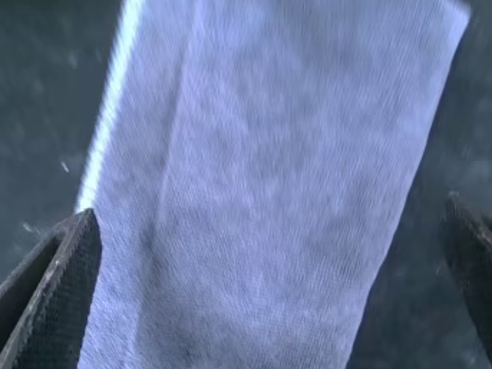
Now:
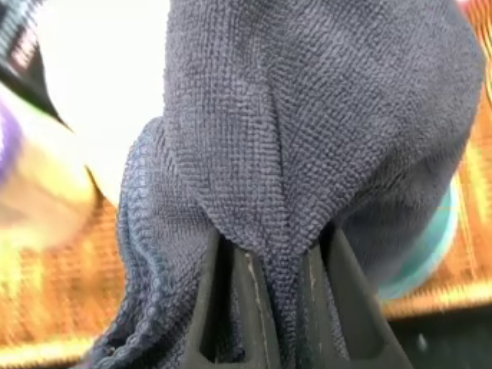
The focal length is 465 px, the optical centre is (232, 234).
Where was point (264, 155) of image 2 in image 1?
moved
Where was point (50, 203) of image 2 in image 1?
out of view
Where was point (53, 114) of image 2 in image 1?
out of view
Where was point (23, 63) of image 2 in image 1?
out of view
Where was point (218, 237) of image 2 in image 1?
moved
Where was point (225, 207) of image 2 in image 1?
moved
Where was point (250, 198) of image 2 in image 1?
moved
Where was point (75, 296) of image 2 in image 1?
out of view
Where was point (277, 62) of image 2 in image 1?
moved
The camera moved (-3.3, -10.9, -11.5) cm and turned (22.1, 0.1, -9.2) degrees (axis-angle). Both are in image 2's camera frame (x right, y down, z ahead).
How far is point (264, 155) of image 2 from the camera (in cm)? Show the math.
In image 1: it moved, so can't triangulate
Depth by eye ≈ 10.0 cm
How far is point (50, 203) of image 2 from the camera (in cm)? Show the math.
In image 1: out of view, so can't triangulate
Depth by eye ≈ 22.6 cm
